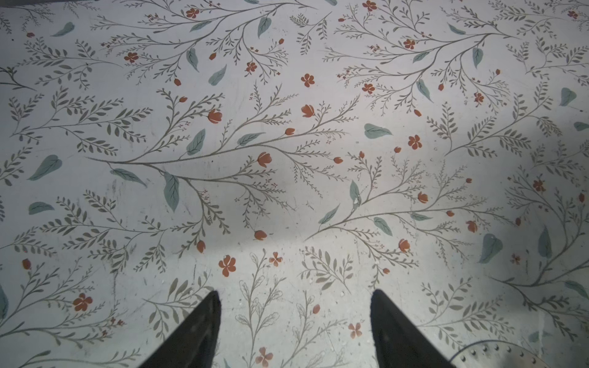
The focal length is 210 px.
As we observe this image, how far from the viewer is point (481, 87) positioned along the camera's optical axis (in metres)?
0.260

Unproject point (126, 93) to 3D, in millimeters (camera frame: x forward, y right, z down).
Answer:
(235, -192, -96)

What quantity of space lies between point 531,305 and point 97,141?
465 mm

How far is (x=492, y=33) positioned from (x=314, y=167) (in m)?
0.310

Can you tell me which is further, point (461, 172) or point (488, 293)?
point (461, 172)

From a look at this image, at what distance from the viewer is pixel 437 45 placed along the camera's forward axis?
27.3cm

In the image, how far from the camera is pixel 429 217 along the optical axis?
0.215 meters

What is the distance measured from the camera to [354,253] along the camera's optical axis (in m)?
0.203

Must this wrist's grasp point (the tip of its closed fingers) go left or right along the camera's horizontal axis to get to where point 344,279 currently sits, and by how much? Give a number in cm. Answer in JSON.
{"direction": "right", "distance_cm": 4.8}

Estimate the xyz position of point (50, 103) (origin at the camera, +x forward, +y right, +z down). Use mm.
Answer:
(229, -271, -84)

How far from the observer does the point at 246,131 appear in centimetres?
23.0

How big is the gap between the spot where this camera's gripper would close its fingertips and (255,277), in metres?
0.111

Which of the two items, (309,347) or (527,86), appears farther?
(527,86)

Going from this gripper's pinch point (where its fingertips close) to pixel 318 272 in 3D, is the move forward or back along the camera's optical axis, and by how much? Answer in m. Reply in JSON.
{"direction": "forward", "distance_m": 0.104}

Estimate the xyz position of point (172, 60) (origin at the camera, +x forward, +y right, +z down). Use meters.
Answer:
(0.249, -0.148, -0.139)

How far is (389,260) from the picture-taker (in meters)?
0.203

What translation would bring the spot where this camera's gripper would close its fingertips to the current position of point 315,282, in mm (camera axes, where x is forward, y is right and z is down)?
(101, 21, 36)

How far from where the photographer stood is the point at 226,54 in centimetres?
25.4

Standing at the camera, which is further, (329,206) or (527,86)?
(527,86)

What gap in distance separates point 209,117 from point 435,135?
259 mm

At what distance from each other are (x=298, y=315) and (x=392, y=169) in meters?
0.169

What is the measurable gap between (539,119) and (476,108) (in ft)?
0.254

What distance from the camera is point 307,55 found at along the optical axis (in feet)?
0.850

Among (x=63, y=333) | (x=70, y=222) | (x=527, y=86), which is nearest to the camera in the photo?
(x=63, y=333)

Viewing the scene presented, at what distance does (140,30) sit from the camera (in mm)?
258

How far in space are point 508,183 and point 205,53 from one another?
378 millimetres

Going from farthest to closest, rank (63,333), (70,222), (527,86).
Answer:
(527,86)
(70,222)
(63,333)
